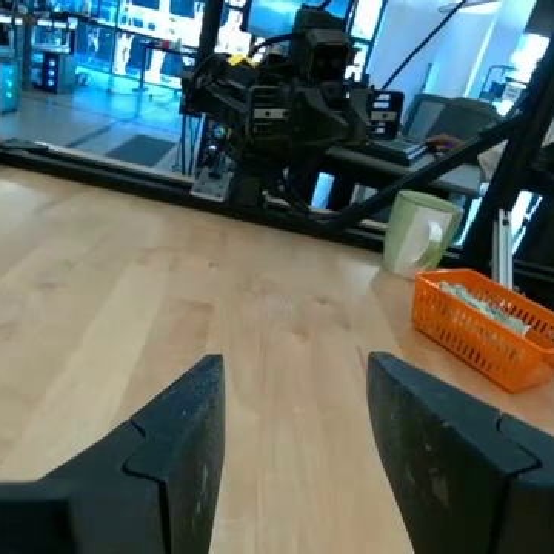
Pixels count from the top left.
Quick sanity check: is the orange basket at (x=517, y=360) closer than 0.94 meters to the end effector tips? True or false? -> true
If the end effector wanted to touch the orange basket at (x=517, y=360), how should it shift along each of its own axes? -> 0.230 meters right, 0.162 meters down, 0.296 meters forward
